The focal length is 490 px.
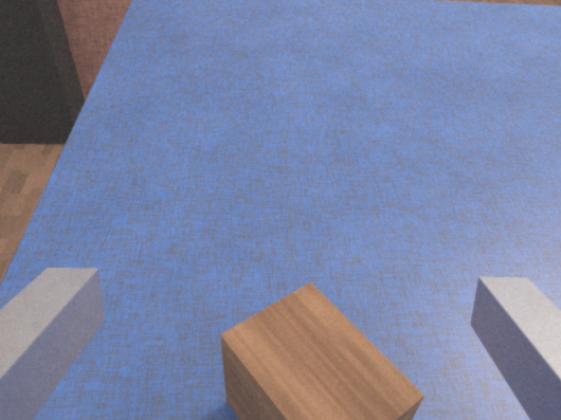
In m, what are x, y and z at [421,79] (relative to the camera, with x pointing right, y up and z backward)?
(0.156, 0.143, -0.546)

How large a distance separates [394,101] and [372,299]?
0.26m

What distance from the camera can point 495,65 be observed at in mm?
581

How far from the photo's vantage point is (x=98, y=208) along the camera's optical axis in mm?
374

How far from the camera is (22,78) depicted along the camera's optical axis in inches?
56.72

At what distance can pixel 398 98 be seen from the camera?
513 mm

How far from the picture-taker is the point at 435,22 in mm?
666

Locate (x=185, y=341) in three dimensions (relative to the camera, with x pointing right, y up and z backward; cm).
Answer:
(-5.6, -7.8, -29.2)

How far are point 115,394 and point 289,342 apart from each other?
112 millimetres

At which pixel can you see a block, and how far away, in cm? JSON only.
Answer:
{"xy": [315, 397], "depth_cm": 19.9}

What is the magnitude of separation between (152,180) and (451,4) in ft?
1.78

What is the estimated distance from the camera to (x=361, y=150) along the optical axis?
442mm

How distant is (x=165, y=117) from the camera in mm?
468

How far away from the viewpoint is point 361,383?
0.671 ft
